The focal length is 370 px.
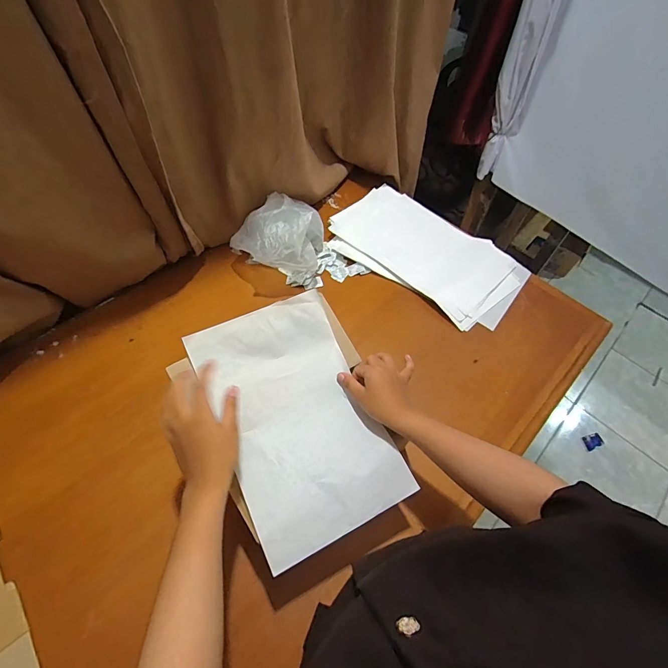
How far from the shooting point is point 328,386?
0.569m

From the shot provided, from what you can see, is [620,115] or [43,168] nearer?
[43,168]

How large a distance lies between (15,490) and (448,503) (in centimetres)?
66.3

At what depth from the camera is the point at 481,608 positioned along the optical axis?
0.768ft

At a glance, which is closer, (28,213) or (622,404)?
(28,213)

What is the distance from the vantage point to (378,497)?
19.05 inches

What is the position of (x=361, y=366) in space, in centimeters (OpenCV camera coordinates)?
(4.2, 5.0, 56.1)

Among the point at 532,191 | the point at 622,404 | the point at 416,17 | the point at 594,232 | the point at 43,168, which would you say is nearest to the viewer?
the point at 43,168

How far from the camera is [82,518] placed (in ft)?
1.782

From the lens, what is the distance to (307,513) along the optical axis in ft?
1.558

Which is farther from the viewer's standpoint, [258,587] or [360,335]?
[360,335]

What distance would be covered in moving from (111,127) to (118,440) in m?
0.479

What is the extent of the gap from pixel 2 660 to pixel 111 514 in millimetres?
180

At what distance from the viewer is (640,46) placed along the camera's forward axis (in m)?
0.757

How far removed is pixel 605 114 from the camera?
36.81 inches

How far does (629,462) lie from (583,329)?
3.112 feet

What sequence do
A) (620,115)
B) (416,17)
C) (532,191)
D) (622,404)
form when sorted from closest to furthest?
(416,17), (620,115), (532,191), (622,404)

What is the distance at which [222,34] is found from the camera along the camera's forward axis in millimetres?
527

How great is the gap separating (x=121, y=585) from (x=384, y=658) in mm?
472

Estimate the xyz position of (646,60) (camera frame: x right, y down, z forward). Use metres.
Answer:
(0.649, -0.567, 0.760)

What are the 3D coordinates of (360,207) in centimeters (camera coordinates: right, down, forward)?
(6.7, -32.2, 93.5)

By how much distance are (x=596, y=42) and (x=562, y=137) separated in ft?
0.909

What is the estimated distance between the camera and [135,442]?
616 millimetres
